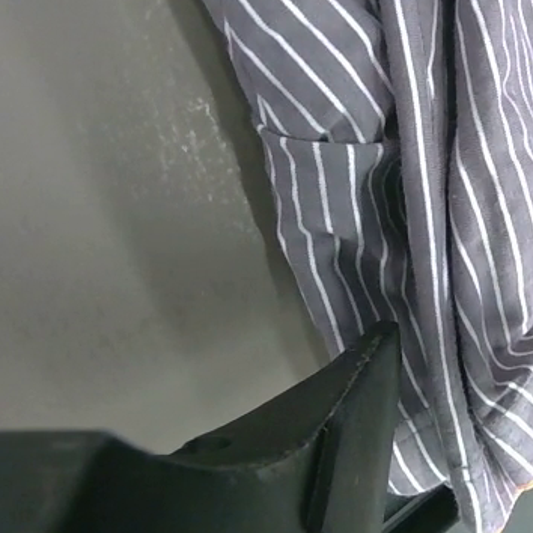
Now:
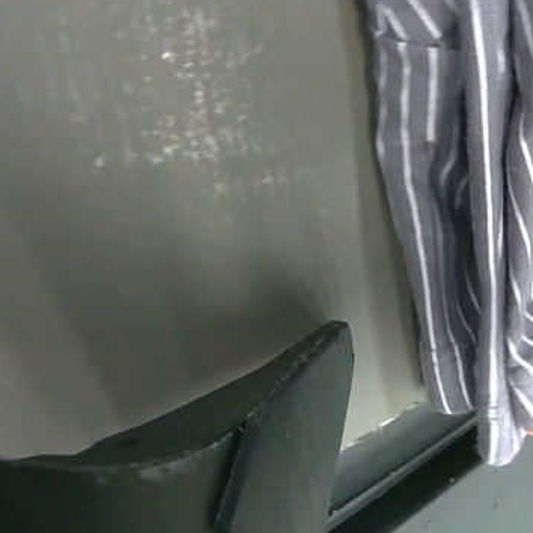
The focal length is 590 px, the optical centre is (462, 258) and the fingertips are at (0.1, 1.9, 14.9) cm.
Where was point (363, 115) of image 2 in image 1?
[259, 210]
